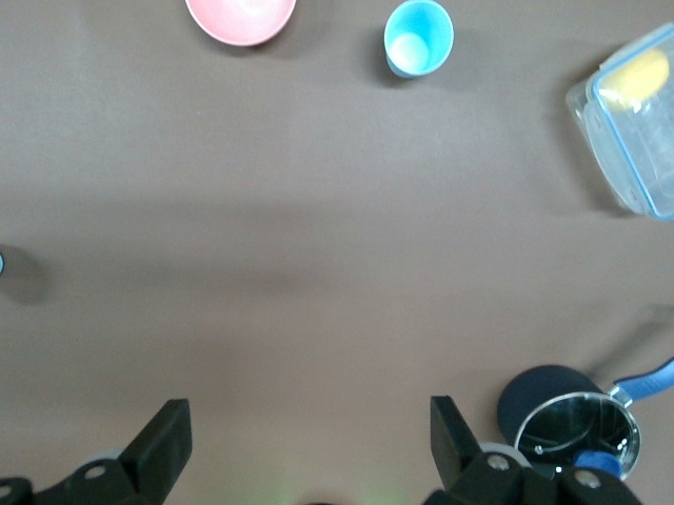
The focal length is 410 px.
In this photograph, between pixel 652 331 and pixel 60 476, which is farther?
pixel 60 476

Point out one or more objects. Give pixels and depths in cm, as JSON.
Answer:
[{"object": "single cup", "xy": [418, 36], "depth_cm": 50.5}, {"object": "box", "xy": [632, 126], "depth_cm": 49.4}, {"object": "saucepan", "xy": [574, 422], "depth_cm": 56.0}]

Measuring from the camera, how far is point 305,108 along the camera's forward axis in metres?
0.545

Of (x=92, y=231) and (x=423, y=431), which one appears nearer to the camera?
(x=92, y=231)

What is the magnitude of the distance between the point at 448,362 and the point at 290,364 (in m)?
0.243

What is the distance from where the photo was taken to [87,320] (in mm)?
625

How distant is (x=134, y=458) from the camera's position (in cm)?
11.3

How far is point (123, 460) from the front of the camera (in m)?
0.113

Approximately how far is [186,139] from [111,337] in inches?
13.04

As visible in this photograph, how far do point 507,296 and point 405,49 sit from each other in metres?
0.368

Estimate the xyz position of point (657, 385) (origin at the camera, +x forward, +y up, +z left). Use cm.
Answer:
(53.5, -17.5, -42.2)

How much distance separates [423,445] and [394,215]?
0.379 metres

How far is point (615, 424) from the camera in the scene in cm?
54.9

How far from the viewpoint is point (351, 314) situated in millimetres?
609

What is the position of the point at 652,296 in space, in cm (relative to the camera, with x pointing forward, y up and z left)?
(58.7, -6.1, -45.5)

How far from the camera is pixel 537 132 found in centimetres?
54.2

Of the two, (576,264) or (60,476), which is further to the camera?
(60,476)

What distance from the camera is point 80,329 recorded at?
0.630 metres
